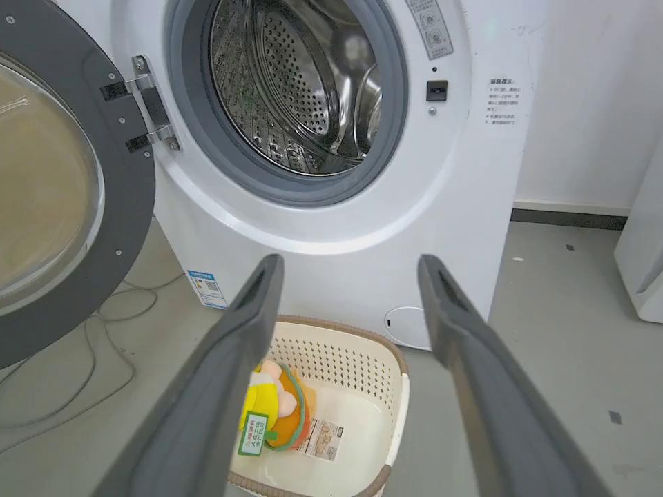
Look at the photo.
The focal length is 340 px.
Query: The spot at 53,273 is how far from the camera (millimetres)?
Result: About 445 mm
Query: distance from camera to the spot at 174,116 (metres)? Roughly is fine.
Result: About 0.52 m
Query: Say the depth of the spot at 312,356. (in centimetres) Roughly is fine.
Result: About 60 cm
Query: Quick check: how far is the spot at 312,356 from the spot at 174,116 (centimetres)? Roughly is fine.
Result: About 45 cm
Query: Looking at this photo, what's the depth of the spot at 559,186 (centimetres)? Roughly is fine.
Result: About 84 cm
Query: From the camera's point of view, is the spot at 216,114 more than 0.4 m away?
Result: Yes
